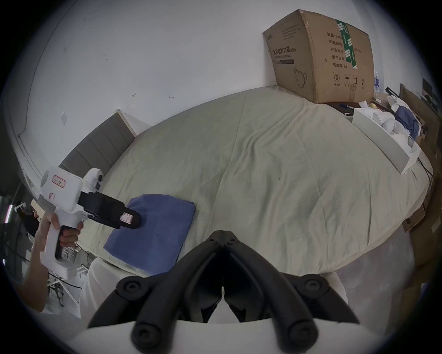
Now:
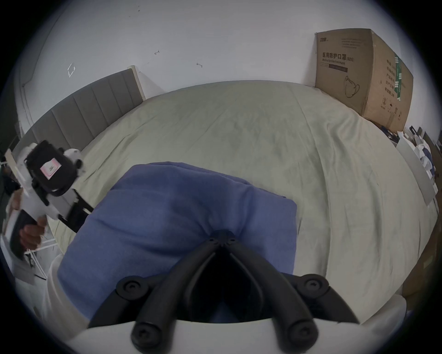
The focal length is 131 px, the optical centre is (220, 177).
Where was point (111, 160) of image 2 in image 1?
[122, 196]
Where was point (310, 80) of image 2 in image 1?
[271, 79]
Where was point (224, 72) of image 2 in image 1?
[193, 97]
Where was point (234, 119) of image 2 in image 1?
[186, 154]
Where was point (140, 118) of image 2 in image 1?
[134, 160]
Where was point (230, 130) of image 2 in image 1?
[181, 165]
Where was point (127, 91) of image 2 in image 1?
[119, 133]
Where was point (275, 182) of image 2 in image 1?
[193, 194]
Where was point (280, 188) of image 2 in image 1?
[194, 197]
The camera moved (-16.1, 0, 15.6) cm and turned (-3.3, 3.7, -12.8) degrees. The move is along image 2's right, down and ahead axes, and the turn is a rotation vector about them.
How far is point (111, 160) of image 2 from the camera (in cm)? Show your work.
In image 1: (122, 196)
Lens distortion: too large to triangulate
Depth by eye ≈ 25.7 cm
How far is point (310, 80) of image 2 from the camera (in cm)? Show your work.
In image 1: (271, 79)
Lens distortion: too large to triangulate
Depth by eye ≈ 69.1 cm
